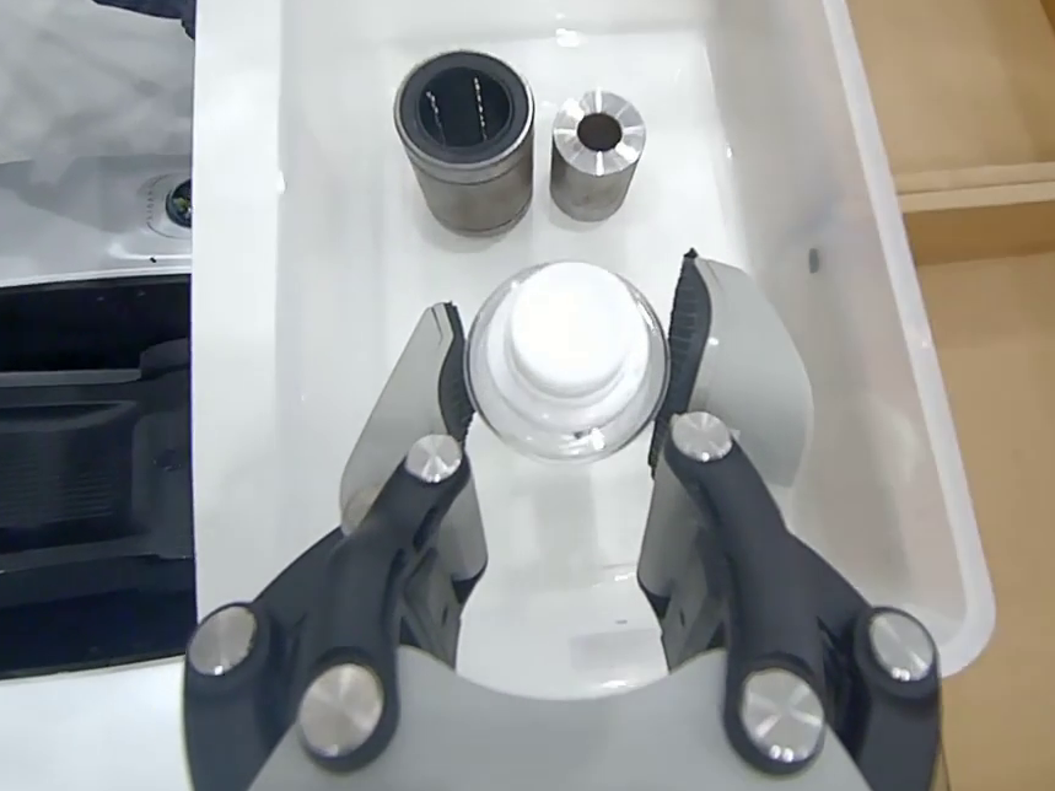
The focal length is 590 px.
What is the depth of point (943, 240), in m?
0.26
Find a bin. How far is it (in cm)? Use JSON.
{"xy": [844, 52], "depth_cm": 20.0}
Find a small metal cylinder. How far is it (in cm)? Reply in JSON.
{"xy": [595, 156], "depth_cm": 23.5}
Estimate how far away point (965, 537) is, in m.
0.17
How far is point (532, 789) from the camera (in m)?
0.05
